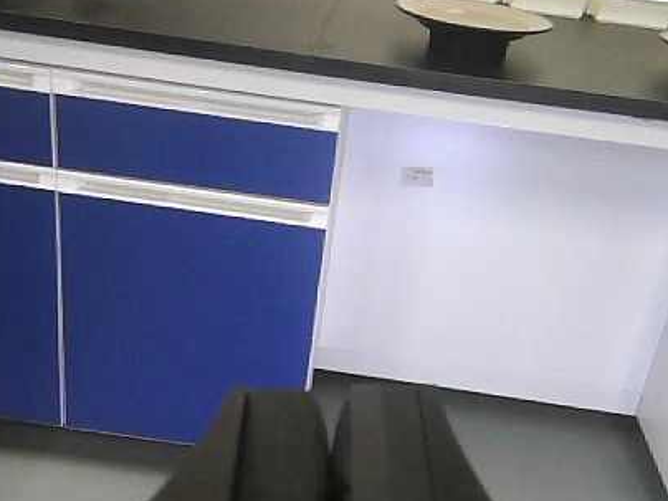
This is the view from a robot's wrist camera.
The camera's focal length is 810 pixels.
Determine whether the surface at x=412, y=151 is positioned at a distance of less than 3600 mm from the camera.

yes

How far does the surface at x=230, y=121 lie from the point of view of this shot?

1095 mm

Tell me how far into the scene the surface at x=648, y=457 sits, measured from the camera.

1593 mm

